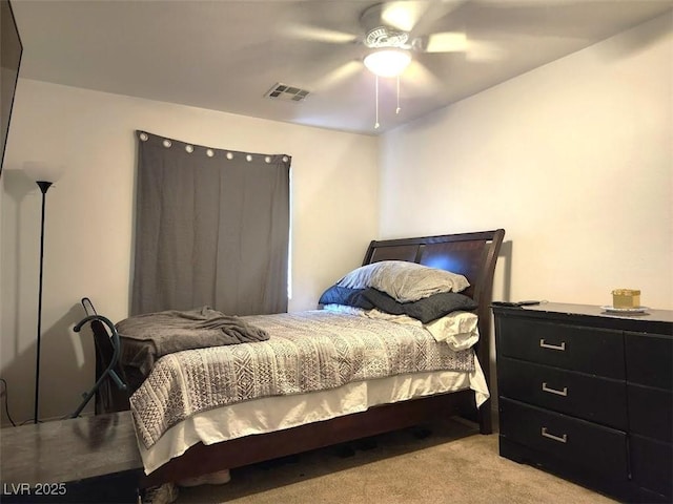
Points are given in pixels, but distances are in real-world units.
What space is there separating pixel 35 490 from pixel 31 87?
9.58ft

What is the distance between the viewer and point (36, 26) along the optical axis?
2285mm

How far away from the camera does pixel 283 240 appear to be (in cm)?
376

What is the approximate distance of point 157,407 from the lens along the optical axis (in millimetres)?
1794

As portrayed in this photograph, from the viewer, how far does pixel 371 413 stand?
7.85 feet

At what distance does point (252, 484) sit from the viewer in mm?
2166

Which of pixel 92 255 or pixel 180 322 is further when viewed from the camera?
pixel 92 255

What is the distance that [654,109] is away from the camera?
2.26m

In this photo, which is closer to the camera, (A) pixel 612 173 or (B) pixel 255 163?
(A) pixel 612 173

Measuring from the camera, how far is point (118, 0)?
206 cm

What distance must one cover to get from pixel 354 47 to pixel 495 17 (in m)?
0.77

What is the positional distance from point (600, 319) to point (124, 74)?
10.3ft

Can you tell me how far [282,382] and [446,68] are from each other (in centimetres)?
220

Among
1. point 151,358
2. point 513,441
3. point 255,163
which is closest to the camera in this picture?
point 151,358

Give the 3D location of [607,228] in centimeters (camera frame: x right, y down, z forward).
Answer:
(153, -13, 245)

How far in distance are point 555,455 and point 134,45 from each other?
316 centimetres

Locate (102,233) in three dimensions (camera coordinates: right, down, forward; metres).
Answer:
(-1.69, -0.13, 3.13)

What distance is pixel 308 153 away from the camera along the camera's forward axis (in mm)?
3996

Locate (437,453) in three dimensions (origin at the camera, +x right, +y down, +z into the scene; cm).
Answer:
(59, 117, 250)

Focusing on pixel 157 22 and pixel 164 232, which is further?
pixel 164 232

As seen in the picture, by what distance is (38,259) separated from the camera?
2.93 meters

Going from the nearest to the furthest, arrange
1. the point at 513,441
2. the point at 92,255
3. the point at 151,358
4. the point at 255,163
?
the point at 151,358 < the point at 513,441 < the point at 92,255 < the point at 255,163

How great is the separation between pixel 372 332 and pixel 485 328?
32.5 inches
